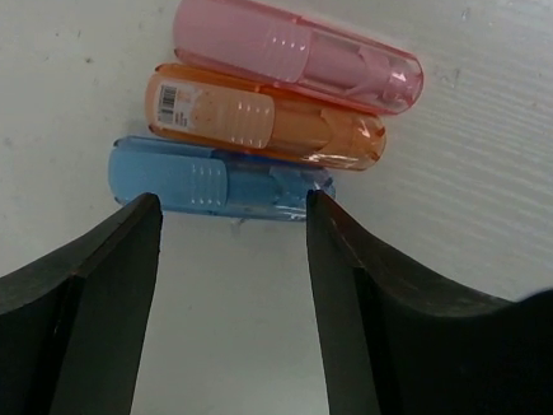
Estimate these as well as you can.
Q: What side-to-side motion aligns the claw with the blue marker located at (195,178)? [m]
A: 0.014m to the left
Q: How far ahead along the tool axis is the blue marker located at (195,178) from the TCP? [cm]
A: about 2.3cm
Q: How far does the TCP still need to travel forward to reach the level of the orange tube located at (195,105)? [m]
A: about 0.040m
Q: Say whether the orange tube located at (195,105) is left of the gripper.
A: yes
